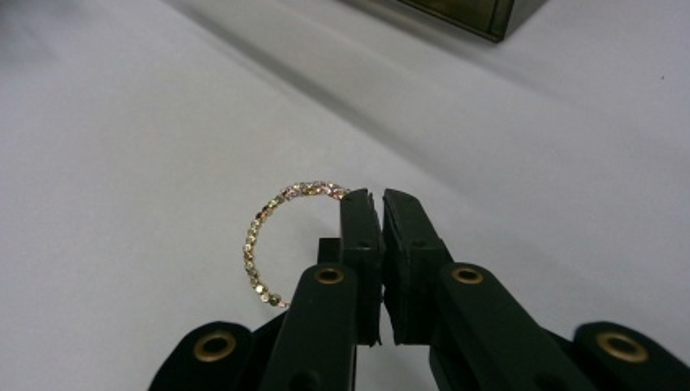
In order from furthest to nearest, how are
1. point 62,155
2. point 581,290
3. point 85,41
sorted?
point 85,41 → point 62,155 → point 581,290

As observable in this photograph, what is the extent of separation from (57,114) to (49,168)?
4.3 centimetres

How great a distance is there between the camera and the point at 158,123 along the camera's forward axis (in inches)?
7.86

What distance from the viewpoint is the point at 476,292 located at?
6.4cm

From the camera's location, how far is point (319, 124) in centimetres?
18.2

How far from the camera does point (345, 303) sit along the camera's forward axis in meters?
0.062

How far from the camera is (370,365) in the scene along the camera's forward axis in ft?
0.407

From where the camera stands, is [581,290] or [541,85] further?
[541,85]

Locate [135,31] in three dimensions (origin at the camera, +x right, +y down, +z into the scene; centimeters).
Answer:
(-14.8, -11.6, 24.9)

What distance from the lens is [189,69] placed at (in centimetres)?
22.0

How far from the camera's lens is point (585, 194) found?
5.64 inches

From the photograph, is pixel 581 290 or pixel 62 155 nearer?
pixel 581 290

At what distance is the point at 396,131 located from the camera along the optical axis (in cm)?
17.3

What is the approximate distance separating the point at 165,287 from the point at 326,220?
74 mm

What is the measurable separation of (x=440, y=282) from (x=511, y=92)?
141mm

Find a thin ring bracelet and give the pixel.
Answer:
(259, 237)

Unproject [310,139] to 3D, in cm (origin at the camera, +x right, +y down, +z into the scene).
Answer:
(-1.7, -2.8, 17.8)

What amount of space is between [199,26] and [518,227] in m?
0.234
